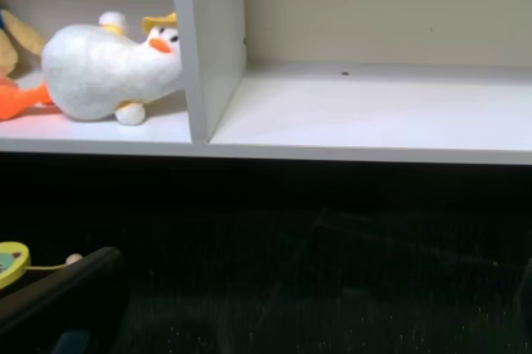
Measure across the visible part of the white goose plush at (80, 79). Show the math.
Physical span ≈ 7.4 cm
Opposite edges: (80, 119), (82, 25)
Apparent span = sqrt((82 - 80)^2 + (119 - 25)^2) = 94 px
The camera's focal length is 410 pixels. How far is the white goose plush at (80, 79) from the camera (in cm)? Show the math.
Distance from the camera = focal length * physical span / apparent span = 410 * 7.4 / 94 = 32.3 cm
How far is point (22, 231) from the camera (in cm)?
35.6
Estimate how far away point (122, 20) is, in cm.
35.1
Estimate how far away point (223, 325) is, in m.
0.28
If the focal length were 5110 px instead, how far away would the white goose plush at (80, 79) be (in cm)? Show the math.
Distance from the camera = focal length * physical span / apparent span = 5110 * 7.4 / 94 = 402.3 cm
